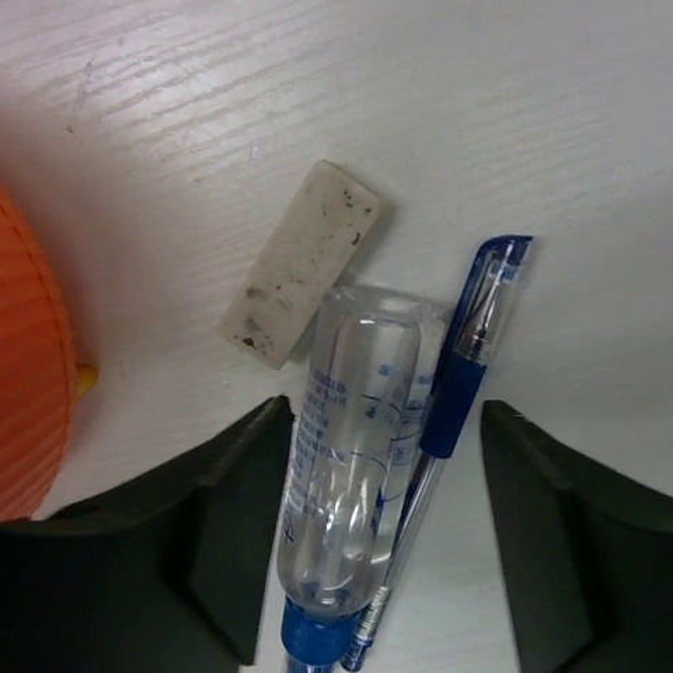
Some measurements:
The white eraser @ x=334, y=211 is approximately 2.0 centimetres in width.
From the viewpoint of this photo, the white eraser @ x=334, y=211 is 14.2 centimetres away.
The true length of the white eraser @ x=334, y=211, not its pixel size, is 5.4 centimetres.
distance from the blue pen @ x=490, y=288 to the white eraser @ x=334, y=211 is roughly 4.5 centimetres
